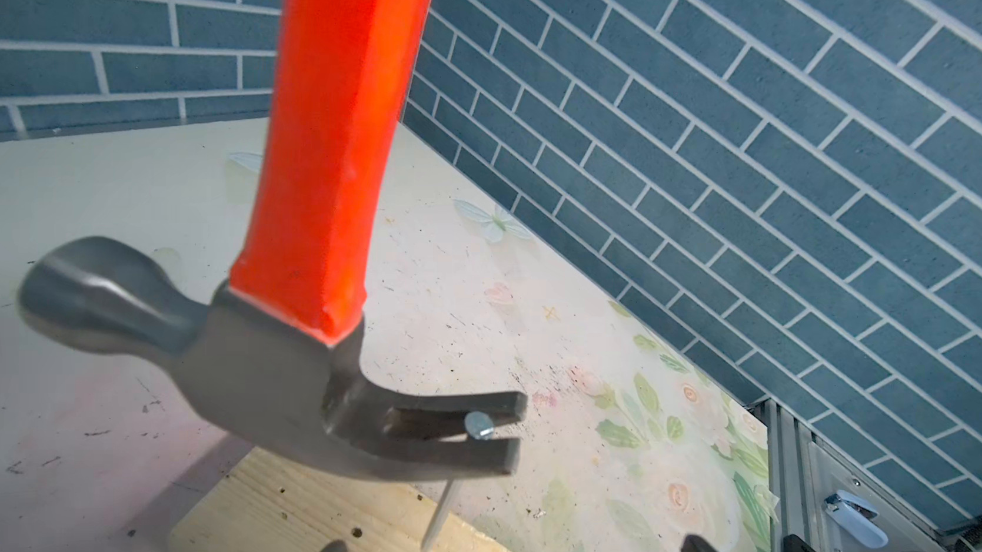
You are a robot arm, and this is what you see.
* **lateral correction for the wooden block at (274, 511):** Left
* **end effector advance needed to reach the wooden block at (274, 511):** 7.5 cm
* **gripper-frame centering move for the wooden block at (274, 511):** Left by 12.1 cm; down by 8.2 cm
